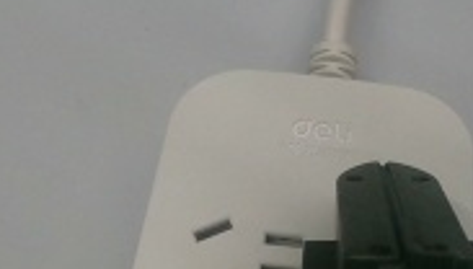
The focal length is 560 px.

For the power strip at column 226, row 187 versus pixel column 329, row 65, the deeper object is pixel column 329, row 65.
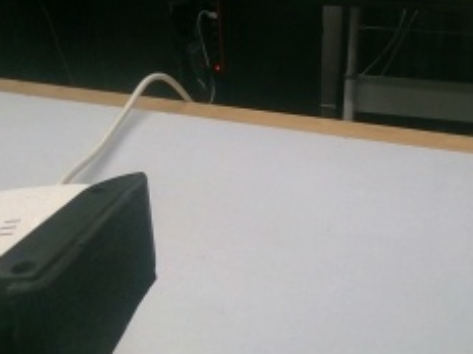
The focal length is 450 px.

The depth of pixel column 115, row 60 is 1.667 m.
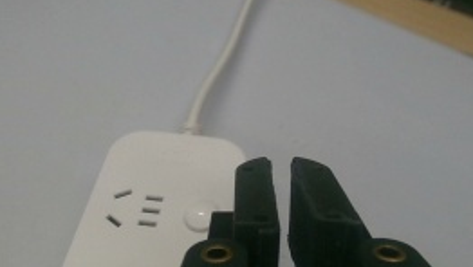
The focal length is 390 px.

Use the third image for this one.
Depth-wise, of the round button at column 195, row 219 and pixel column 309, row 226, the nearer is pixel column 309, row 226.
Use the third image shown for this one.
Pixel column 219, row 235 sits 0.083 m from the camera.
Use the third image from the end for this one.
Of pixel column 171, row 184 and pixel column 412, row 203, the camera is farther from pixel column 171, row 184.
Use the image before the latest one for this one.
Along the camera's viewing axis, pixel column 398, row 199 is 0.324 m out.
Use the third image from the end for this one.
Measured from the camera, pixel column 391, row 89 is 0.133 m away.
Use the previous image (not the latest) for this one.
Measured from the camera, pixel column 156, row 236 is 0.297 m away.
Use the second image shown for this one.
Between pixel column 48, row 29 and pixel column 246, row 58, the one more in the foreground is pixel column 48, row 29.
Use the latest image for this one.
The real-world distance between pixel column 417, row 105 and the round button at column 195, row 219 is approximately 0.188 m.
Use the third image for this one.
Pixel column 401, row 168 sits 0.237 m from the camera.
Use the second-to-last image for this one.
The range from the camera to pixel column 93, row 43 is 1.596 m.
